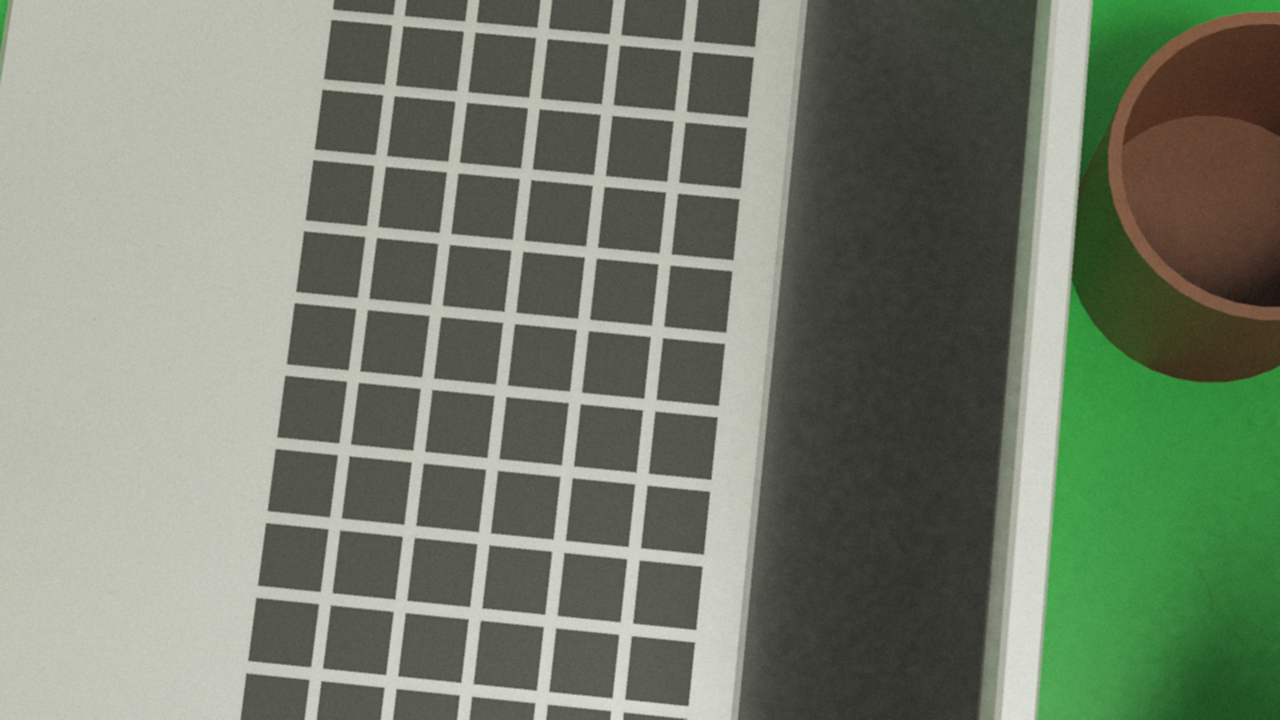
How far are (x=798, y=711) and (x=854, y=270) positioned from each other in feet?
0.33

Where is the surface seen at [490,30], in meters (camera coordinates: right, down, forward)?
(-0.039, -0.086, 0.693)

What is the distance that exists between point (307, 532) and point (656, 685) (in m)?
0.10

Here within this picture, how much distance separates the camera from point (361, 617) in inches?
26.17

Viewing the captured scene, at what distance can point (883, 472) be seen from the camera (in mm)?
558

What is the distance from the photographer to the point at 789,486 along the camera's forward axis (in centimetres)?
63.1

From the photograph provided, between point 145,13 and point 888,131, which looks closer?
point 888,131

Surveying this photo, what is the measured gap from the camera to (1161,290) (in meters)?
0.61

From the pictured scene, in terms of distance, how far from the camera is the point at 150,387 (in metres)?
0.68

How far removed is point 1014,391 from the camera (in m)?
0.49

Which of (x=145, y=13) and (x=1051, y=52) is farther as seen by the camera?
(x=145, y=13)

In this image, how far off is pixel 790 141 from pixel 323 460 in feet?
0.47

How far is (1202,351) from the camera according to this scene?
0.64 m

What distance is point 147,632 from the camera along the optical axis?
26.27 inches

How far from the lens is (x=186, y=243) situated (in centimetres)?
68.5

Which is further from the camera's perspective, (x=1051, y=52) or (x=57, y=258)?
(x=57, y=258)

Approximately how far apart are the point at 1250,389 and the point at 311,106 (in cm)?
25.3

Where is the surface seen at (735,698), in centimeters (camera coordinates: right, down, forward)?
(2.4, 8.4, 65.6)

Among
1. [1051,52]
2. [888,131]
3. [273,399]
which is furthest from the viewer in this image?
[273,399]

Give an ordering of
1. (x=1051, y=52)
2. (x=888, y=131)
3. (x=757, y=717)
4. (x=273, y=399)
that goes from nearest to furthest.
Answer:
(x=1051, y=52), (x=888, y=131), (x=757, y=717), (x=273, y=399)

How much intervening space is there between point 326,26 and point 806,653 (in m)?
0.22

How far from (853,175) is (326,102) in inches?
6.03

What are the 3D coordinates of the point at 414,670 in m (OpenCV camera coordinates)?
(-0.056, 0.077, 0.662)
